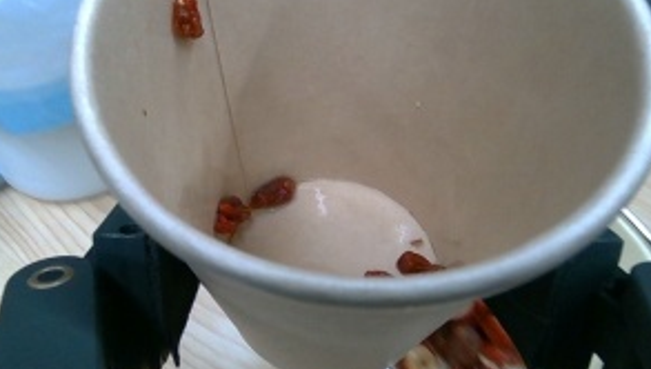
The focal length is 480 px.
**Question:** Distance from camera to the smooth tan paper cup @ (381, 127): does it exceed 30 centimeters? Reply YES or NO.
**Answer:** NO

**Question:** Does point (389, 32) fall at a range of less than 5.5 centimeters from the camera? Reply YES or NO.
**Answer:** NO

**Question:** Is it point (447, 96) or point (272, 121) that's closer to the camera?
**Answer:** Point (447, 96)

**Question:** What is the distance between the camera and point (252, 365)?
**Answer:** Approximately 26.9 centimeters

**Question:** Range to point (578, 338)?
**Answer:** Approximately 8.1 centimeters

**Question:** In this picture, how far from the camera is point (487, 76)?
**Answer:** Approximately 9.3 centimeters

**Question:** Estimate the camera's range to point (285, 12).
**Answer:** Approximately 9.7 centimeters

